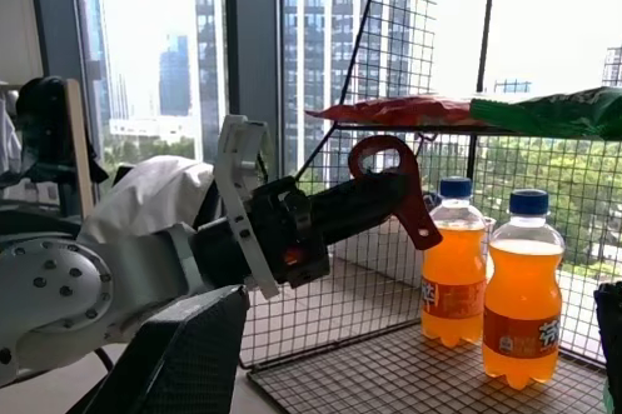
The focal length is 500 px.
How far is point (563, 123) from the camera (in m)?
0.212
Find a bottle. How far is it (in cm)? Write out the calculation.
Pixel: (526, 249)
Edges: (517, 388), (531, 190)
Size in pixels = sqrt((531 - 517)**2 + (388 - 190)**2) = 198 px
Actual size ~ 14.8 cm
Distance from the camera = focal length * actual size / size in pixels = 500 * 14.8 / 198 = 37.4 cm
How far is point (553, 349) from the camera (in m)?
0.367
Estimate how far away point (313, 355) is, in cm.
42.6
